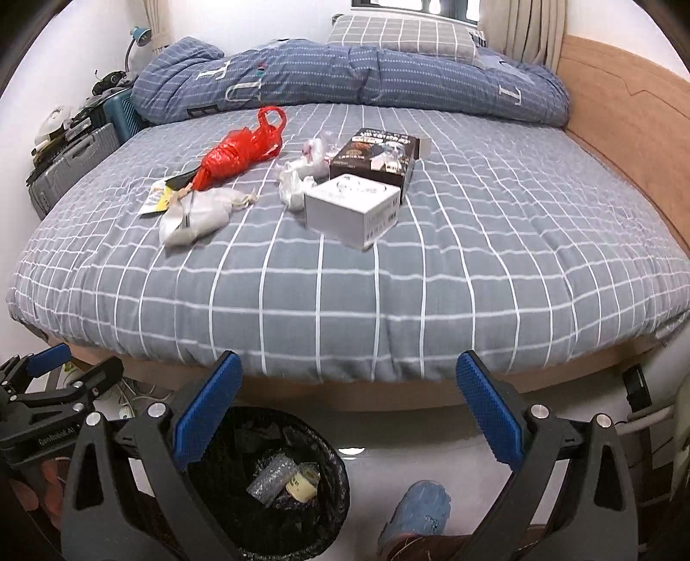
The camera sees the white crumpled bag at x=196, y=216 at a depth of 9.4 inches.
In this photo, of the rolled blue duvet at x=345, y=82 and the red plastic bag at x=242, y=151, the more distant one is the rolled blue duvet.
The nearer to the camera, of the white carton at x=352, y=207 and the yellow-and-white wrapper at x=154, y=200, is the white carton.
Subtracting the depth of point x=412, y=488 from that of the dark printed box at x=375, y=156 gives -6.8 inches.
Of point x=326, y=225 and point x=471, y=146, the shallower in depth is point x=326, y=225.
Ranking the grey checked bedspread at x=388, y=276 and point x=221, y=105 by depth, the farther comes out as point x=221, y=105.
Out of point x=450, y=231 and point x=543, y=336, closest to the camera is point x=543, y=336.
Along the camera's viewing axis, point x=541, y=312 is 8.6 inches out.
